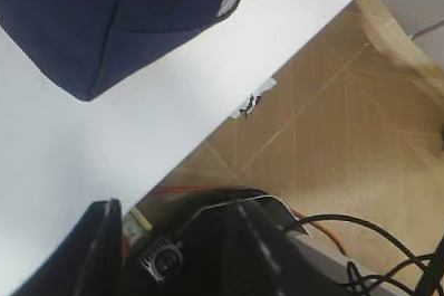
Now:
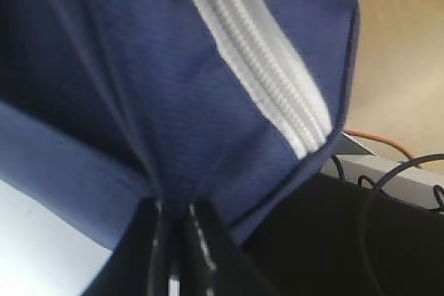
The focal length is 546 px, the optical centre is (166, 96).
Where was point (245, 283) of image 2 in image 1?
on the gripper
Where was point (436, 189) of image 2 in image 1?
[350, 266]
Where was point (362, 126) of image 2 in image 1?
[307, 210]
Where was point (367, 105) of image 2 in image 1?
[316, 193]
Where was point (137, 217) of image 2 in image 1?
on the gripper
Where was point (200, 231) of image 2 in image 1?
on the gripper
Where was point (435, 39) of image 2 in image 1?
[391, 152]
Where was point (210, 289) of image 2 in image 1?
on the gripper
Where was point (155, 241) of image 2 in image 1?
on the gripper
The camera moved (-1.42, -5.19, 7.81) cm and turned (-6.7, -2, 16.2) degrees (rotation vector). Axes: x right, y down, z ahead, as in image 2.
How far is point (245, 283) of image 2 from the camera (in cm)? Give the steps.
Same point in image 1: it moves with the camera, so can't triangulate
Estimated depth ≈ 8.3 cm
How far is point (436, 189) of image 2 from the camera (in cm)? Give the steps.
Same point in image 1: (350, 266)
Lens distortion: small
Without the rotation = (350, 266) rotated by (6.7, 2, -16.2) degrees = (398, 141)
Disparity in y = 141 − 189 = -48 px
Pixels from centre = 141 − 96 = 45 px
Depth = (focal length × move down − pixels from centre × move ahead) / disparity = (546 × (-5.19) − 45 × 7.81) / (-48) = (-2833.74 − 351.45) / (-48) = -3185.19 / (-48) = 66.4 cm
